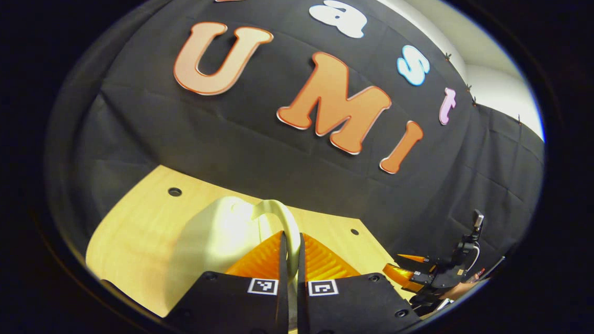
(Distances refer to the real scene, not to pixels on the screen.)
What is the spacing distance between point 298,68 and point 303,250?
0.552 m

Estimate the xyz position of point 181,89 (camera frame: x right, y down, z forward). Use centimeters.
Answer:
(-41.4, -30.8, 41.9)

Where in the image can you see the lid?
[237, 230]

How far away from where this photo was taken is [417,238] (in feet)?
2.551

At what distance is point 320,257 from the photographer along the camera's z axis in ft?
0.315

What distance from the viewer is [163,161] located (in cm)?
55.6

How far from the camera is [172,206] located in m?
0.436

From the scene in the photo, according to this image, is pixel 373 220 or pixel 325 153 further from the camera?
pixel 373 220

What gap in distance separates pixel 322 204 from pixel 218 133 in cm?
59.9

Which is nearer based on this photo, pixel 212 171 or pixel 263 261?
pixel 263 261

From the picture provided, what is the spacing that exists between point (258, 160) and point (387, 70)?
66.1 centimetres

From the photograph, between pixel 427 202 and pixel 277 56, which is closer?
pixel 277 56

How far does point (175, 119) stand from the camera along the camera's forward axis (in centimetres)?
47.7

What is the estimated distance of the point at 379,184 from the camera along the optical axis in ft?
2.582

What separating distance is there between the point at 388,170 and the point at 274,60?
2.431 ft

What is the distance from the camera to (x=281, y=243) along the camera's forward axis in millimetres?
116

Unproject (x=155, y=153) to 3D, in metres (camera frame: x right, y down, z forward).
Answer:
(-0.616, -0.056, 0.526)

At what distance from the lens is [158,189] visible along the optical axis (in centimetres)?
45.3
